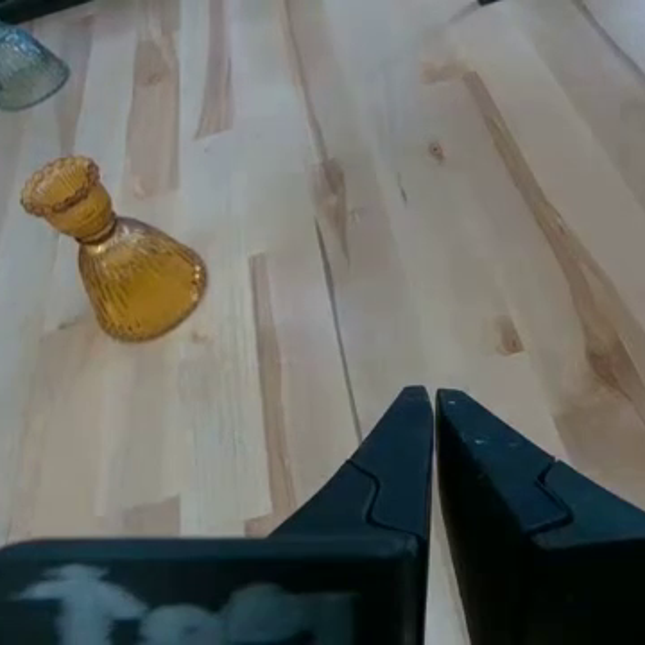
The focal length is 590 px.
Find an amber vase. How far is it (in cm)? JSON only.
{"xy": [142, 271], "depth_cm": 31.3}
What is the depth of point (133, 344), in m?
0.329
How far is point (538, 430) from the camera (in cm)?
25.7
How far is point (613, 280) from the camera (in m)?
0.292
